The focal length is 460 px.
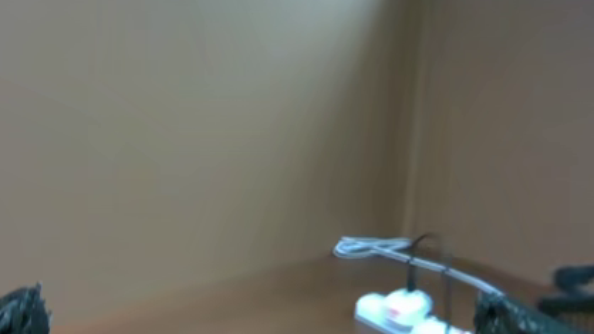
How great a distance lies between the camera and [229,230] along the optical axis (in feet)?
2.685

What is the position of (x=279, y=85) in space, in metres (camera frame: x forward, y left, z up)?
(0.845, 0.034, 0.149)

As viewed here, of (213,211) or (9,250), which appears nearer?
(9,250)

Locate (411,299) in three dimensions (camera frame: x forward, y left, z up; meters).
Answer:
(0.674, -0.162, -0.189)

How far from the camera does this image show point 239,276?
85.2 centimetres

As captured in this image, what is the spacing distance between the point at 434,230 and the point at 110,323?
748mm

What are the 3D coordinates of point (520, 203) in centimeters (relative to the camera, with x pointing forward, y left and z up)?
(95.1, -44.8, -7.4)

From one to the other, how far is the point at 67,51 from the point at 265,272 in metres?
0.526

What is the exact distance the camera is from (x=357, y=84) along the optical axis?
39.26 inches

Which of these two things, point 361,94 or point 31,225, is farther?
point 361,94

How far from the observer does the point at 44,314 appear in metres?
0.093

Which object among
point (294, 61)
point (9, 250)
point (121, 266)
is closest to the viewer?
point (9, 250)

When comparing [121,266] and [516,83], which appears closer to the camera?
[121,266]

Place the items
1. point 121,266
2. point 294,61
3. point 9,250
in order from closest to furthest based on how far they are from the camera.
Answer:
point 9,250 < point 121,266 < point 294,61

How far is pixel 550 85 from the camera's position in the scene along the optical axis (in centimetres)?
88.7

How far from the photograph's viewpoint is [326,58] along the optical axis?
0.918 m

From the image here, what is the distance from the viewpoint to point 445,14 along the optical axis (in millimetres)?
1022

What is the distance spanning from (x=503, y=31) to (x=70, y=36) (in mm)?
802

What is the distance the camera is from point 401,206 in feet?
3.822

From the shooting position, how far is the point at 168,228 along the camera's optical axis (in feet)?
2.397

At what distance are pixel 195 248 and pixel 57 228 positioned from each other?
0.232 metres

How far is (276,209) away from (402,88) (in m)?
0.459

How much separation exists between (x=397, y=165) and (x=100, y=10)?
0.781 meters
